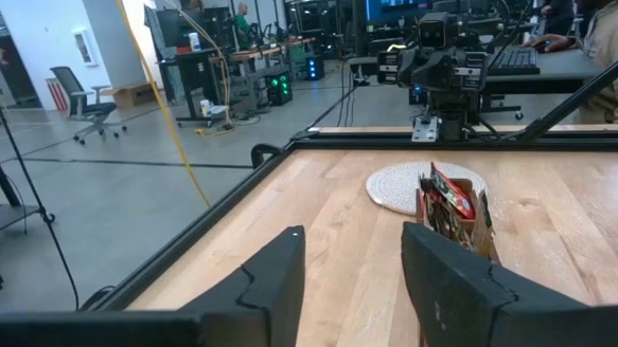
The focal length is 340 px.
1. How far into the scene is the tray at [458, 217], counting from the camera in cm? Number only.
37.8
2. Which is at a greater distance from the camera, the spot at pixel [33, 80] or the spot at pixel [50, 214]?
spot at pixel [33, 80]
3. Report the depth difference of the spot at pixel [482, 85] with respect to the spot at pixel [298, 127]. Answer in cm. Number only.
-353.0
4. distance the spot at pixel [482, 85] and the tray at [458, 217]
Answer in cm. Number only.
24.3
